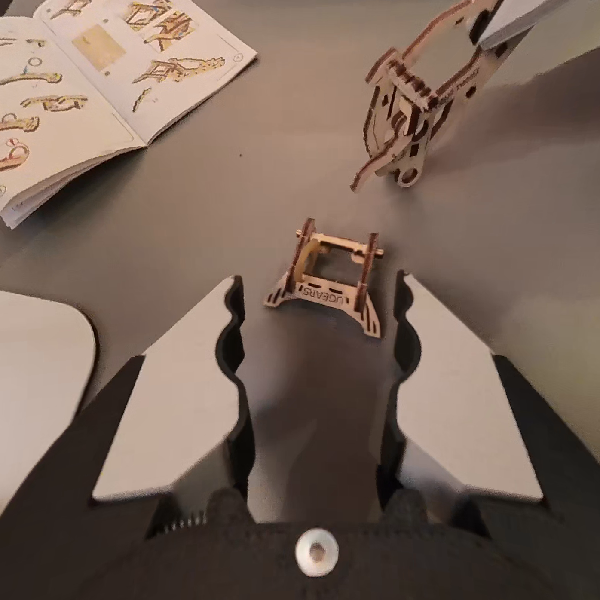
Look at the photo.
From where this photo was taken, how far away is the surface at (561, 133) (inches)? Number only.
6.7

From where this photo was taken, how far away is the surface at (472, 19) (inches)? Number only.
4.9

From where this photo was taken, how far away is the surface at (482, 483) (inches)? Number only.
2.3

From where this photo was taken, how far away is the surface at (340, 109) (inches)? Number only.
7.8

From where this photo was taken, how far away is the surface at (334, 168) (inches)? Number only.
7.4

